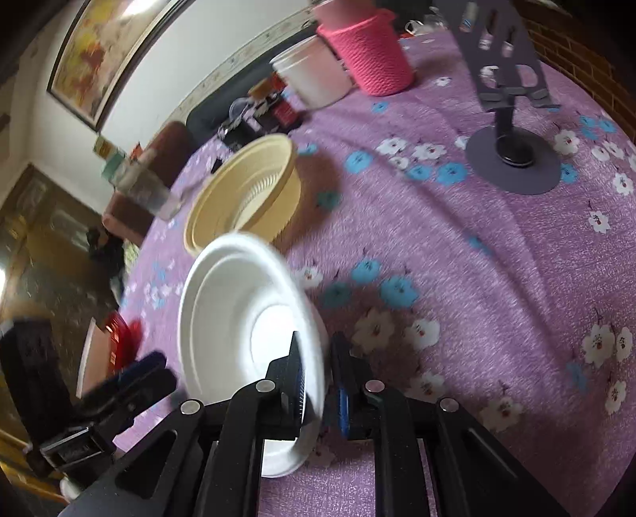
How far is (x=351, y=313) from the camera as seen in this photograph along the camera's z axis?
0.147m

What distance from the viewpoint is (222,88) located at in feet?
3.779

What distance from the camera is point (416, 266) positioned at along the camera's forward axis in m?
0.136

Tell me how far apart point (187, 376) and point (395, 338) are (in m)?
0.139

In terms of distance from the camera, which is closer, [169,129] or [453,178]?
[453,178]

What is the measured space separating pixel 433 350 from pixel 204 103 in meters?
1.834

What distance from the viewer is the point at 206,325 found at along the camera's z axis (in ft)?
0.524

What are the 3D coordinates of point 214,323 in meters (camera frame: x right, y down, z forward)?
(-0.071, 0.035, 0.161)

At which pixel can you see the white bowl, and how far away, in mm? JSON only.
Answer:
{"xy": [239, 314], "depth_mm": 163}

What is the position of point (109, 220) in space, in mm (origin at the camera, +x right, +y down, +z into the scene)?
(-1211, -314, 1034)

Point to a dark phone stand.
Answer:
(509, 100)

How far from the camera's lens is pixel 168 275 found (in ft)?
1.100

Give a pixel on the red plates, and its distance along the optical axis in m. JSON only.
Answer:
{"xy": [119, 338], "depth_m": 0.280}

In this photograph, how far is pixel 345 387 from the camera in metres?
0.075

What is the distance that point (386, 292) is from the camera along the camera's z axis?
0.140 meters

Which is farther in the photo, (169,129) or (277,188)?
(169,129)

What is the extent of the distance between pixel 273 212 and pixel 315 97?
9.41 inches

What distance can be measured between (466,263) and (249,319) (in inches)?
5.63

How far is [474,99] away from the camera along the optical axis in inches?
6.09

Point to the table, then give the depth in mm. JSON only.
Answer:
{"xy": [497, 271], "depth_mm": 107}

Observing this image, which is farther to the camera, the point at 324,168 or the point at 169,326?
the point at 169,326
